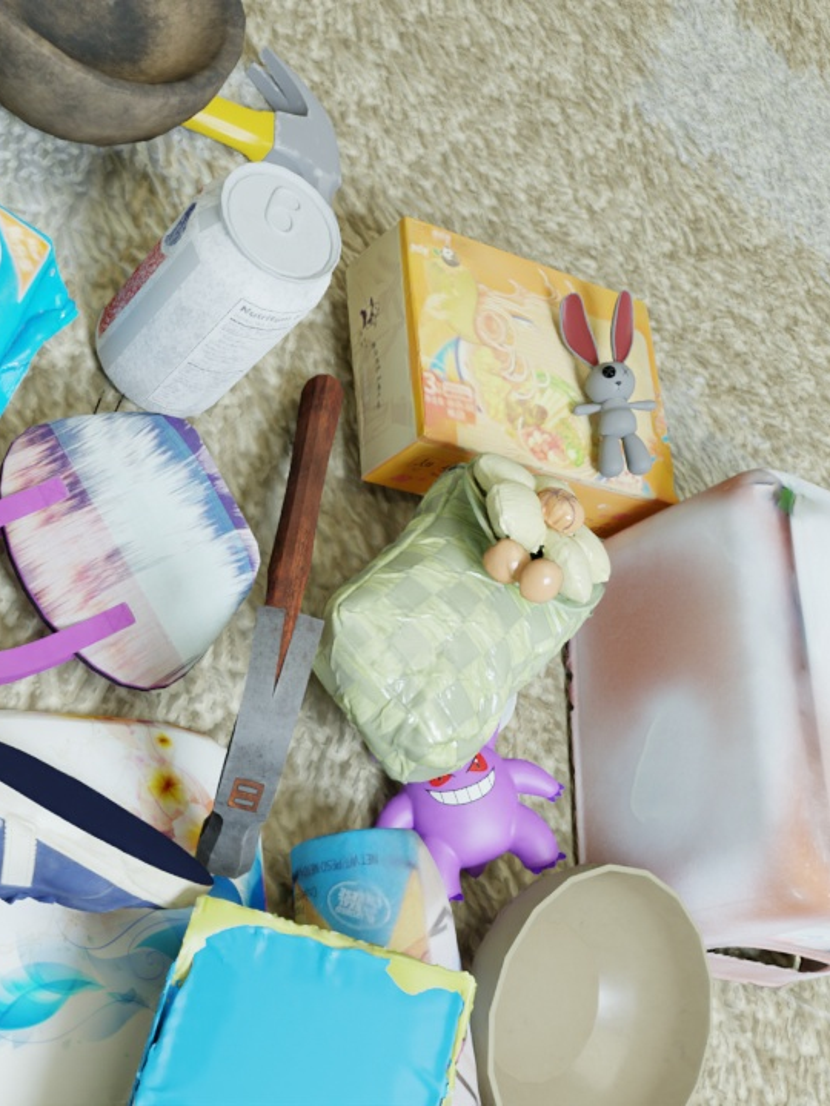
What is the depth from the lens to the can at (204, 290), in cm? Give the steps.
Opposite edges: (117, 390), (318, 189)
Real size parallel to the image plane ≈ 14.4 cm
Size in the image = √((318 - 117)² + (390 - 189)²) = 284 px
Focal length ≈ 1410 px
Depth = focal length · real size / size in the image = 1410 · 14.4 / 284 = 71.5 cm
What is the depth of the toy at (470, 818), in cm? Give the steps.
Opposite edges: (376, 822), (563, 857)
Real size parallel to the image plane ≈ 9.8 cm
Size in the image = √((563 - 376)² + (857 - 822)²) = 190 px
Depth = focal length · real size / size in the image = 1410 · 9.8 / 190 = 72.7 cm
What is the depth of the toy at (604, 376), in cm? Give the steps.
Opposite edges: (578, 294), (608, 478)
Real size parallel to the image plane ≈ 10.8 cm
Size in the image = √((608 - 578)² + (478 - 294)²) = 186 px
Depth = focal length · real size / size in the image = 1410 · 10.8 / 186 = 81.9 cm
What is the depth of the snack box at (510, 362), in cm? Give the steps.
Opposite edges: (353, 400), (664, 400)
Real size parallel to the image plane ≈ 18.7 cm
Size in the image = 664 - 353 = 311 px
Depth = focal length · real size / size in the image = 1410 · 18.7 / 311 = 84.8 cm
